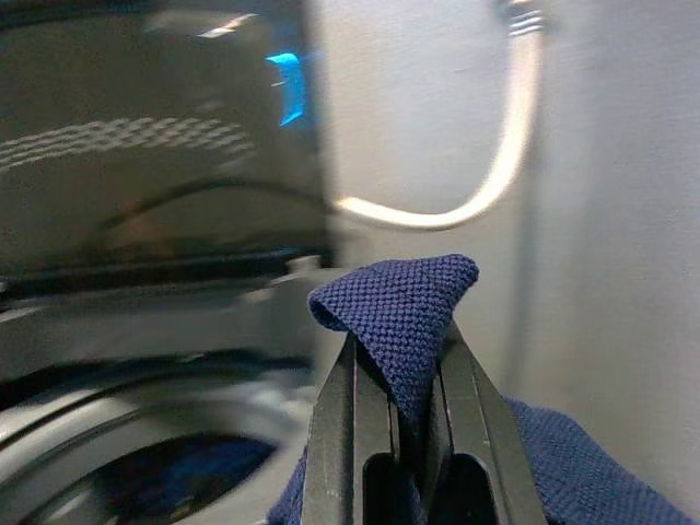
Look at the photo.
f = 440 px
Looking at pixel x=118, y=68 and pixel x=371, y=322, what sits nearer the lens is pixel x=371, y=322.
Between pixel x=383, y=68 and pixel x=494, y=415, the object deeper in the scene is pixel x=383, y=68.
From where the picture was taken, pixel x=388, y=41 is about 512 millimetres away.
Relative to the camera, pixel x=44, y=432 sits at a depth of 479 millimetres.
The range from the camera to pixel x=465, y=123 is 563 millimetres.
